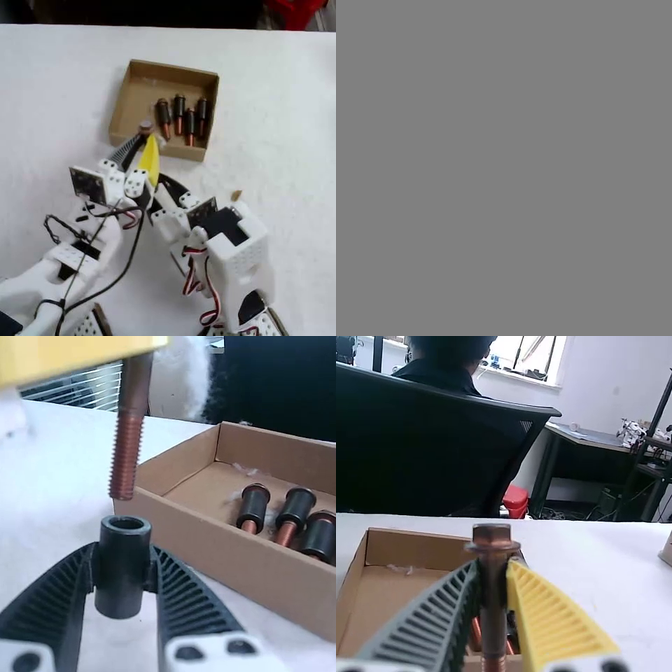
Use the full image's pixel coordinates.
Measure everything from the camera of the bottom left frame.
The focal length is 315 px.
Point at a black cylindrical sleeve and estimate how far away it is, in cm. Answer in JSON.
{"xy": [124, 580], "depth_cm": 12.3}
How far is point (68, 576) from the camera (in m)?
0.107
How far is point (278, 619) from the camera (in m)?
0.166
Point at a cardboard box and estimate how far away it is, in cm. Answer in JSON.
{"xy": [218, 539], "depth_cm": 17.5}
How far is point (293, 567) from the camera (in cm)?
15.1
